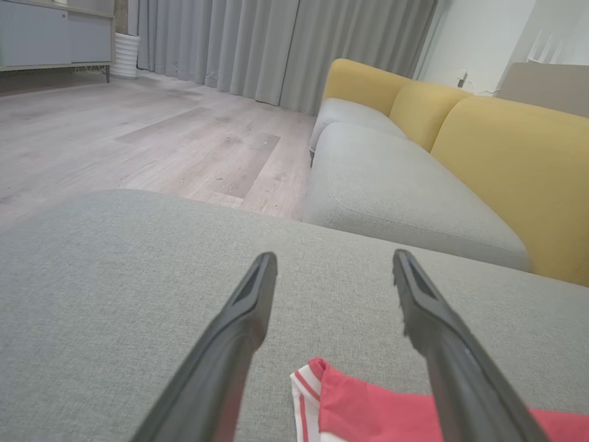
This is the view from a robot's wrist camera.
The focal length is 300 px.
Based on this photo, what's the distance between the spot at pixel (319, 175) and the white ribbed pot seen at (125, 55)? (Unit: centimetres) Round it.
288 centimetres
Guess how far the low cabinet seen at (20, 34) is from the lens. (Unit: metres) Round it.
1.80 metres
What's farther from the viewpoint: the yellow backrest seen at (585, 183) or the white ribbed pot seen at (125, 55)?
the white ribbed pot
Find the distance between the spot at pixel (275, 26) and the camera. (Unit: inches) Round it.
132 inches
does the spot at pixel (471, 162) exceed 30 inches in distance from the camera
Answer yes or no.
yes
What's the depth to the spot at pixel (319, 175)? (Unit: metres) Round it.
0.94 metres
